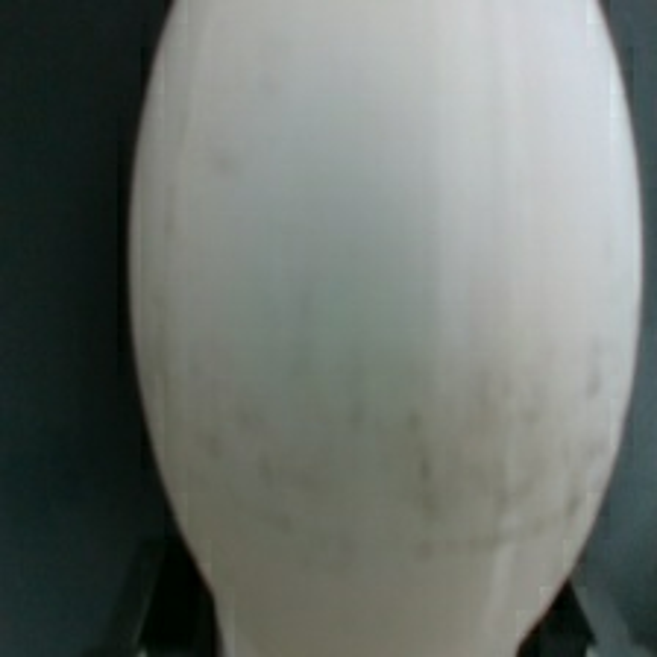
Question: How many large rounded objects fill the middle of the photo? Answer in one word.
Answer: One

Question: How much distance separates the camera from the bulb at (382, 324)? Tell me briefly.
Answer: I'd say 0.053 m.

Question: How far is the point at (33, 629) from me, looking through this camera? Tell me briefly.
Answer: Around 0.090 m.

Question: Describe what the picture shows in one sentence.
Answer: A blurry close-up of a smooth, whitish, bulb-shaped object with dark scuff marks, narrowing toward the bottom, against a dark grey background.

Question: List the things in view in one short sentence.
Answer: A large pale rounded object with dark smudges, and dark gripper parts at the bottom corners.

